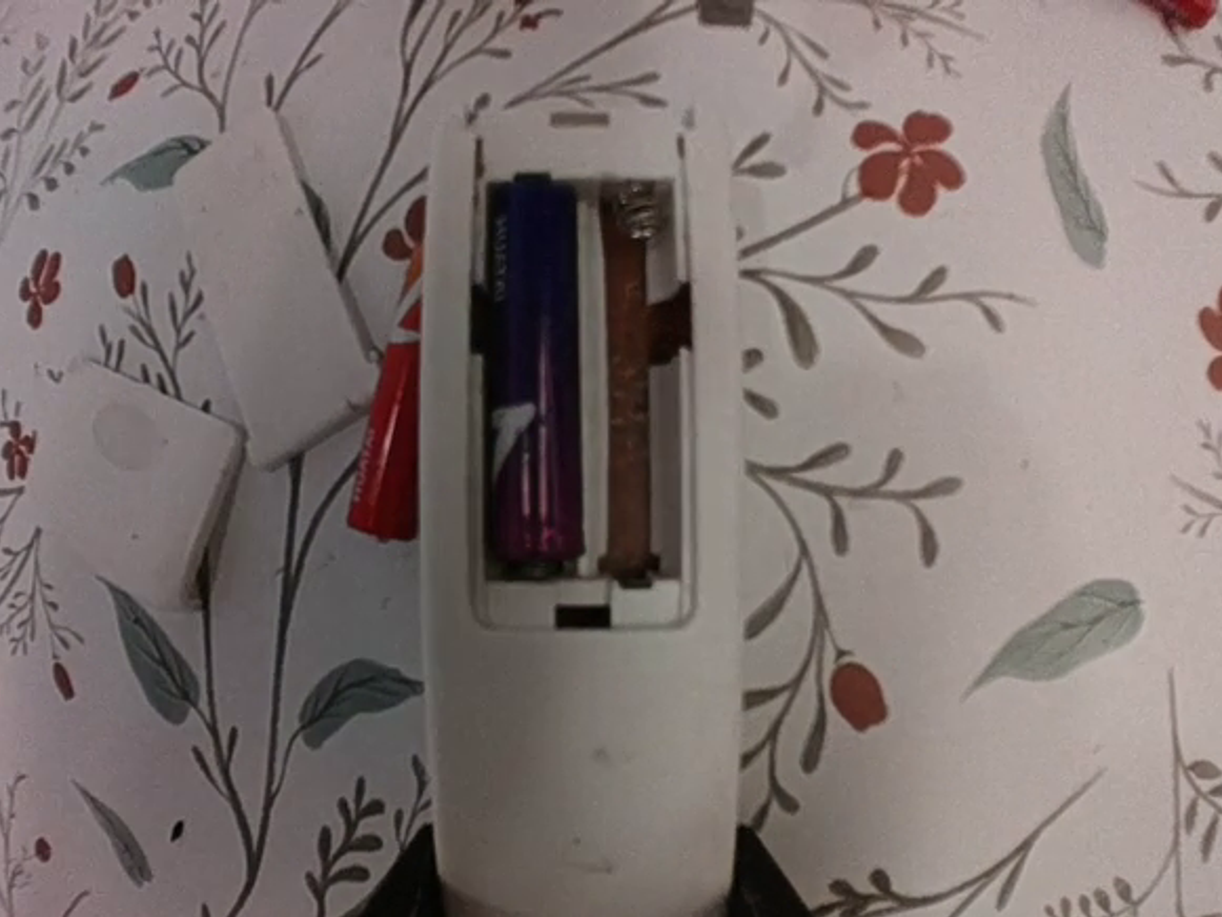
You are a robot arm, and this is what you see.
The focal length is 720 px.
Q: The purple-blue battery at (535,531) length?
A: It's 1.8 inches long.
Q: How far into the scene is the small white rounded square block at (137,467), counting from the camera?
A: Maybe 4.3 inches.
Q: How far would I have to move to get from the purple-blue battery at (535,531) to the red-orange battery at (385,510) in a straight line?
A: Best guess: 1.1 inches.
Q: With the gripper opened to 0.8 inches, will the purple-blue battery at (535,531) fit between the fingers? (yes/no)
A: yes
